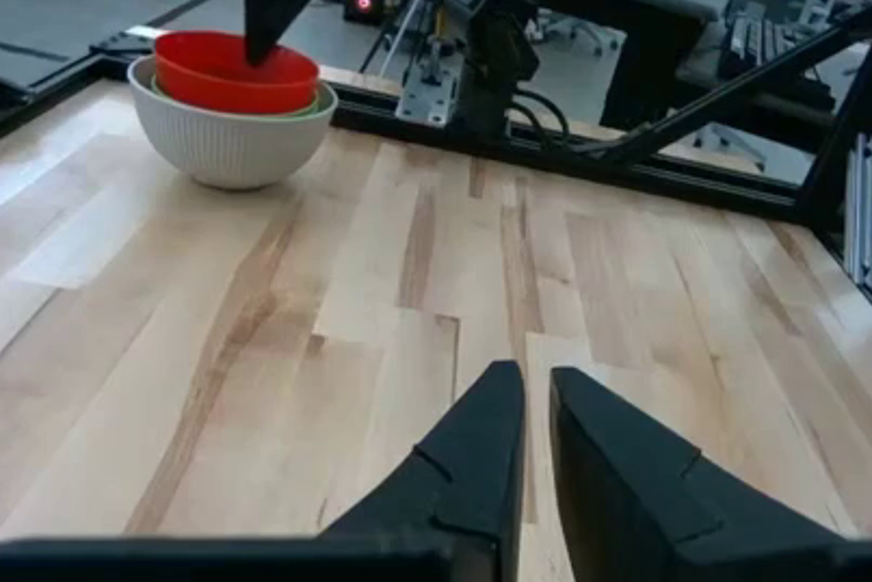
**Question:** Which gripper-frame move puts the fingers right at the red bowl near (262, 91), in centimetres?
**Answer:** 16.1 cm to the left, 0.6 cm up and 41.3 cm forward, relative to the hand.

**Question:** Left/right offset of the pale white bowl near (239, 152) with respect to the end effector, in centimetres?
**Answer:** Close to 17.4 cm to the left.

